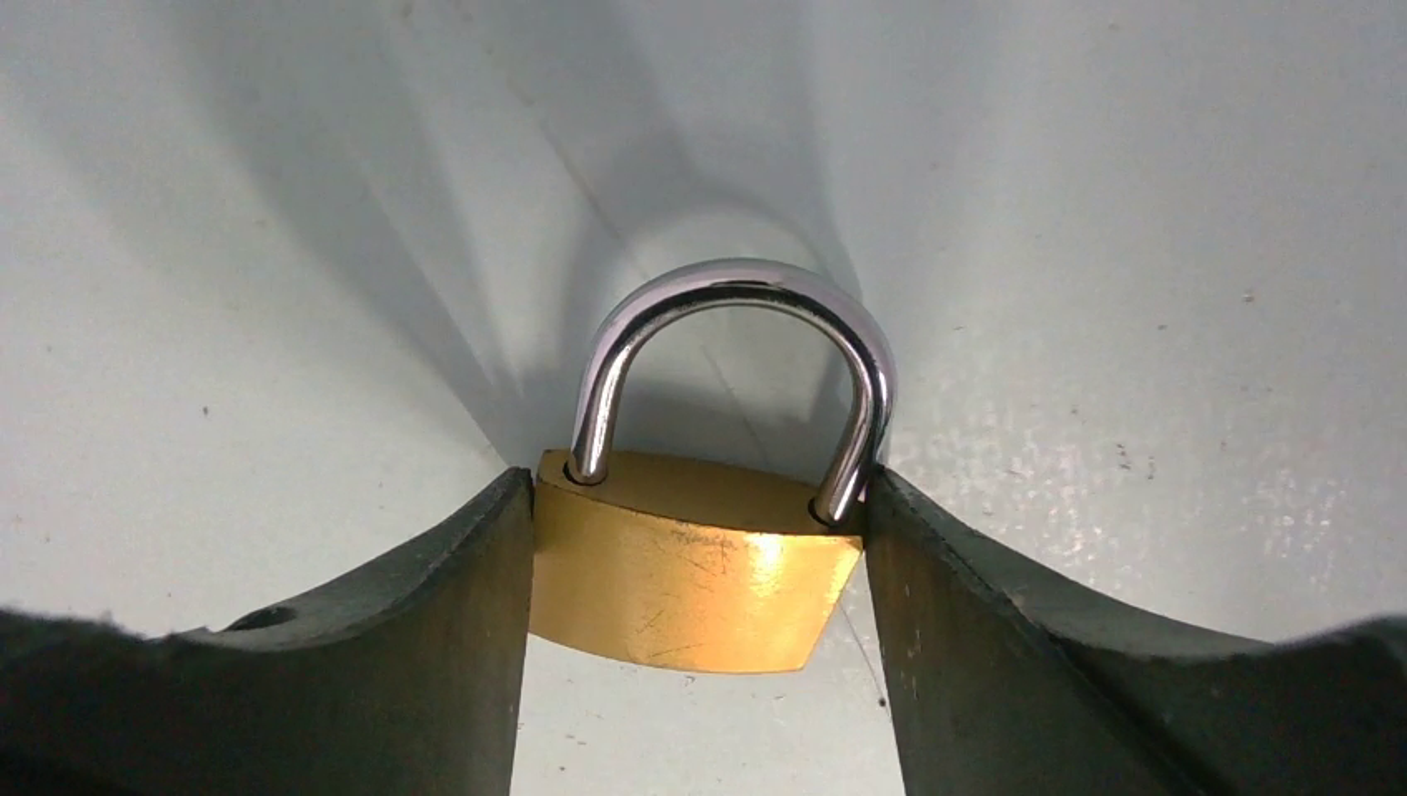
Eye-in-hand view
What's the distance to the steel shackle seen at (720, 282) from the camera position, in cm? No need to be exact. 12 centimetres
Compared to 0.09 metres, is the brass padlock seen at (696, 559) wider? Nope
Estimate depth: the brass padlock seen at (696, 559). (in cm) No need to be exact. 14 centimetres
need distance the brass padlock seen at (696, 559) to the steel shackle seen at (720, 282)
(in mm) 53 millimetres
